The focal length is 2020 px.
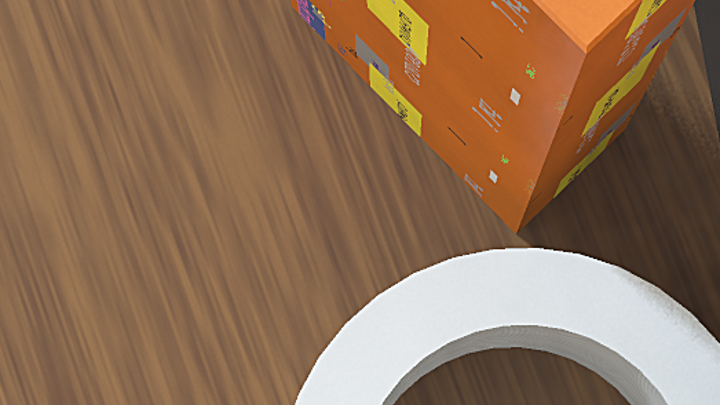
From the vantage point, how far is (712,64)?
0.51m

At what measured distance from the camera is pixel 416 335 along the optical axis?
0.46 metres

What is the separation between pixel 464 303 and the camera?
45.8 cm

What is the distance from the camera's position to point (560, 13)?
1.080ft

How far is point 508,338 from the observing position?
48.3cm

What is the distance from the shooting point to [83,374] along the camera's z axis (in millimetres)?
505

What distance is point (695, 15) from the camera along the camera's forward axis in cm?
51.8

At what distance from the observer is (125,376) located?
1.655 ft
